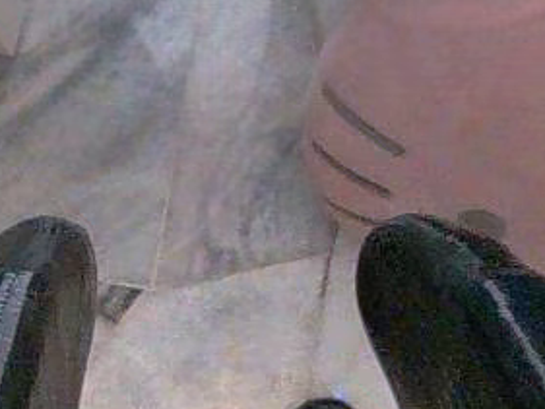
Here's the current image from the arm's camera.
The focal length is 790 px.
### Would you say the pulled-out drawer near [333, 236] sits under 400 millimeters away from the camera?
Not visible

### How far away from the viewer does the spot at pixel [220, 156] sit?
Roughly 692 millimeters

### Any floor in view?
Yes

